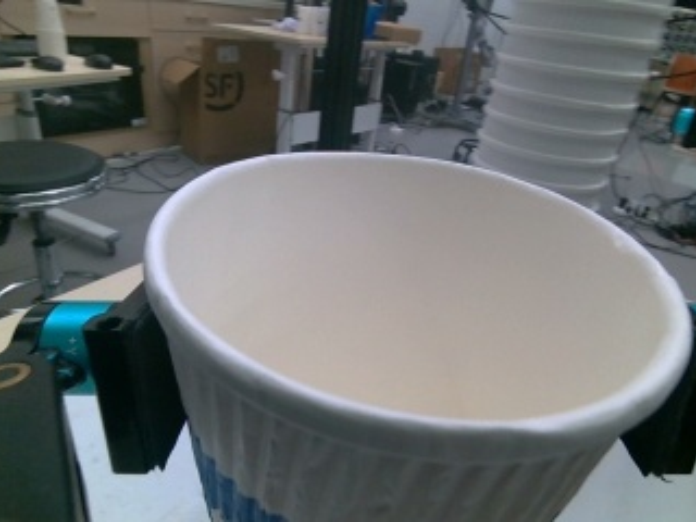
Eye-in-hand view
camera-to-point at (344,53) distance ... 1.37 m.
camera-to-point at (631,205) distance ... 2.71 m.
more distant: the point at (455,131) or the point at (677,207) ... The point at (455,131).
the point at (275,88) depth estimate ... 2.64 m.
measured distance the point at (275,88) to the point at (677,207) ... 2.35 m.
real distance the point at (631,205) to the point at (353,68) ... 2.08 m.
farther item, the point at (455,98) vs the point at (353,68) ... The point at (455,98).
